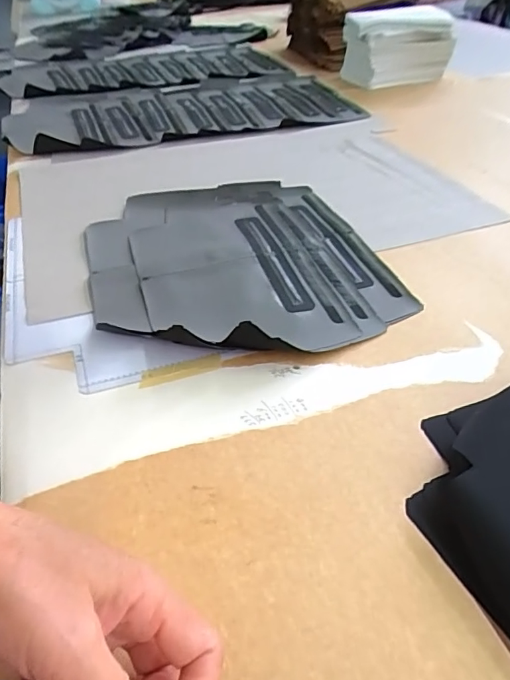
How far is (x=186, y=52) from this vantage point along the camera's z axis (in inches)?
47.01

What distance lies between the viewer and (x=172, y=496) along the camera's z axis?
313mm

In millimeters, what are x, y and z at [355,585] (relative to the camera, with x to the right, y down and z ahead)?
(56, 137, 272)

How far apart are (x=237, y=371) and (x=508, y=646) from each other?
0.797 feet

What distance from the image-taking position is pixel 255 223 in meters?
0.562

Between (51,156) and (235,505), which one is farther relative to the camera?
(51,156)

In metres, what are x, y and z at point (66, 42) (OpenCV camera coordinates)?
(-0.480, -0.757, 1.235)

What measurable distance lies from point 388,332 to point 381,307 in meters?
0.031

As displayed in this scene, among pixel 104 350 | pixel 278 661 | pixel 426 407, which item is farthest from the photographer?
pixel 104 350

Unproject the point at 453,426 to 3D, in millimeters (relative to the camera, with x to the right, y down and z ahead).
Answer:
(140, 61, 347)

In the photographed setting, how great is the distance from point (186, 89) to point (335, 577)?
0.953m

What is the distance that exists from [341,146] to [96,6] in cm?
129.6

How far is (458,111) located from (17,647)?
924 millimetres

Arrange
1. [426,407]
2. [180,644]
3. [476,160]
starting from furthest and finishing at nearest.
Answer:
1. [476,160]
2. [426,407]
3. [180,644]

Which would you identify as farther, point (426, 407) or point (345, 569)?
point (426, 407)

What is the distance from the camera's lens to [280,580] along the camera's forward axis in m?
0.274

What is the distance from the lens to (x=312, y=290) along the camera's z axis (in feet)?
1.537

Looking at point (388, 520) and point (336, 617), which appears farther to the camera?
point (388, 520)

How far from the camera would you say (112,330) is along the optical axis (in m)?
0.416

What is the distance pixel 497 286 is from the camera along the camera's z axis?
47.4 cm

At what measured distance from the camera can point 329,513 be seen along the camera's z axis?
0.305 metres

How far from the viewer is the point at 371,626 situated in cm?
25.6

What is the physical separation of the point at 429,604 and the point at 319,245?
36.1 centimetres
